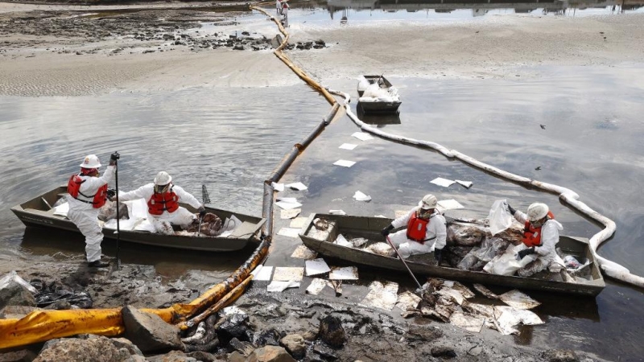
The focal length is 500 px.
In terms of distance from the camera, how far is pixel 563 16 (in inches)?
1633

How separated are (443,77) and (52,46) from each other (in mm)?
24714

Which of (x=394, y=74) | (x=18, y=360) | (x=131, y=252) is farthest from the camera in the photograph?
(x=394, y=74)

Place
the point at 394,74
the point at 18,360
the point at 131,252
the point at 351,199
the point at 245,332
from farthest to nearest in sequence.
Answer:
1. the point at 394,74
2. the point at 351,199
3. the point at 131,252
4. the point at 245,332
5. the point at 18,360

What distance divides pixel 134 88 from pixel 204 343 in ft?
59.9

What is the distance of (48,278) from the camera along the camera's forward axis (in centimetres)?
989

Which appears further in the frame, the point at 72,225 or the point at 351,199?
the point at 351,199

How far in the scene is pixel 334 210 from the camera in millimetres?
12695

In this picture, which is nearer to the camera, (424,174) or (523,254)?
(523,254)

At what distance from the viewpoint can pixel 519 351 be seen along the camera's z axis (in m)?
8.00

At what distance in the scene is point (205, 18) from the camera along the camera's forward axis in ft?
151

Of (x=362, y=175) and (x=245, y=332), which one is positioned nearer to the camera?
(x=245, y=332)

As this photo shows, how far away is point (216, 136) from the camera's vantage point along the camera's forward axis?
57.7 ft

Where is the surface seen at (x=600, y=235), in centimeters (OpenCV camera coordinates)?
(605, 118, 1085)

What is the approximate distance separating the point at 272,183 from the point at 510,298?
270 inches

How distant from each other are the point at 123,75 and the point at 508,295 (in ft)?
72.5

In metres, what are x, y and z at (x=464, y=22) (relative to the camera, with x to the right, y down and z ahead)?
(10.91, -12.15, 38.31)

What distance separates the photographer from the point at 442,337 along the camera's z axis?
27.2ft

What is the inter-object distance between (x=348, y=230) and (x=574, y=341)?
4799 millimetres

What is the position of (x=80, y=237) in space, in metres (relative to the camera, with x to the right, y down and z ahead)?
(-5.59, 1.31, 11.52)

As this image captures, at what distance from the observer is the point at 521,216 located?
32.4ft

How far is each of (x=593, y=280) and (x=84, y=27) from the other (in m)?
40.9

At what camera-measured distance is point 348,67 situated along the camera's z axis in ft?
86.6
